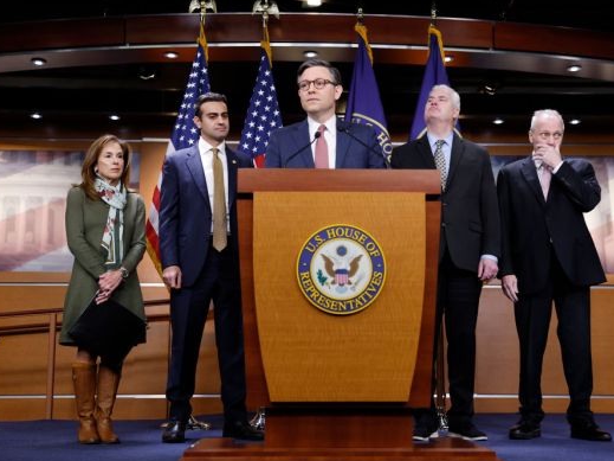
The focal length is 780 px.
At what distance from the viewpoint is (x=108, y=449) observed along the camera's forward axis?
11.0 feet

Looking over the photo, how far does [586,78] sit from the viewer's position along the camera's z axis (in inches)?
250

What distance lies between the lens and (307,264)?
7.92 ft

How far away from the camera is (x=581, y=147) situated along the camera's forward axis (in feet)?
21.0

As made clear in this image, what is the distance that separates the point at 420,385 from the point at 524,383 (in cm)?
141

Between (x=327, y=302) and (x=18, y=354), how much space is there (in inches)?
174

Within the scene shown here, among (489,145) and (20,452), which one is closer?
(20,452)

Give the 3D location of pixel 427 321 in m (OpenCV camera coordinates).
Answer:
(0.39, 0.30, 2.53)

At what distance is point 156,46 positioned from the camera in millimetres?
5259

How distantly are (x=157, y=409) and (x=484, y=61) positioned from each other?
354 centimetres

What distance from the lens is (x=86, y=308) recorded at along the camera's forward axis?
12.0 feet

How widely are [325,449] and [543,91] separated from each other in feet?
15.3

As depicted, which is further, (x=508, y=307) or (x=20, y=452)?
(x=508, y=307)

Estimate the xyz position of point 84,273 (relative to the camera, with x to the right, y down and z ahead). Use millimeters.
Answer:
(-1060, 203, 3736)

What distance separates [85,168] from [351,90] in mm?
1931

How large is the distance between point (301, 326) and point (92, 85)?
15.0ft

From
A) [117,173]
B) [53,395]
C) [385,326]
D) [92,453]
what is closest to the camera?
[385,326]

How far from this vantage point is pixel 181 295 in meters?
3.62

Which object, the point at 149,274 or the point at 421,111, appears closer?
the point at 421,111

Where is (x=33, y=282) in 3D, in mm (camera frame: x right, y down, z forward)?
(-2150, 410, 6174)

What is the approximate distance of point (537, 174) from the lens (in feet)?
12.8

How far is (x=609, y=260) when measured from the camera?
6.24 m

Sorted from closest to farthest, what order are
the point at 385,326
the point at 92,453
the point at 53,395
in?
the point at 385,326 → the point at 92,453 → the point at 53,395
